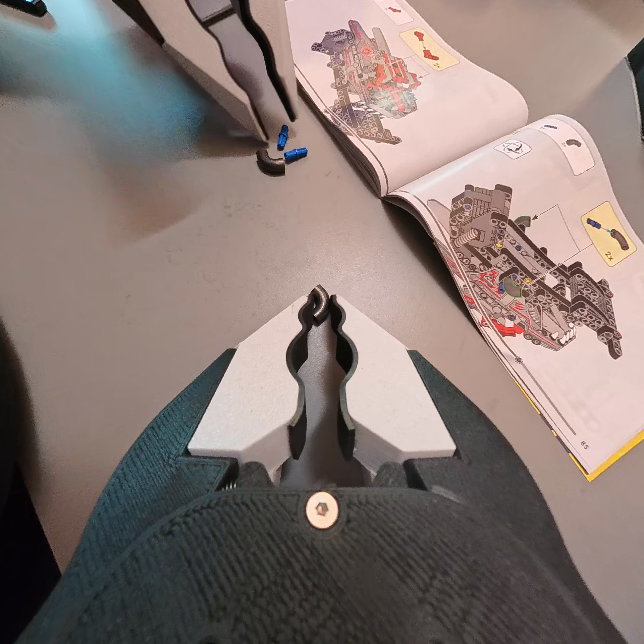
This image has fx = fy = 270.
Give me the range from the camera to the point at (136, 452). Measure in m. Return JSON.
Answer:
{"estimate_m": 0.063}
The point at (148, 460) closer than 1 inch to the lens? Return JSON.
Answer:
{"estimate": false}
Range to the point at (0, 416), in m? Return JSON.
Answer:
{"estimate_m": 0.130}
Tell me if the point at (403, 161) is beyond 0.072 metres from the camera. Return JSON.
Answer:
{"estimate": true}
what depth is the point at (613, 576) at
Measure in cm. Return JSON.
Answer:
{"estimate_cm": 12.4}
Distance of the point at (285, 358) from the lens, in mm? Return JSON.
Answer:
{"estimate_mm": 90}
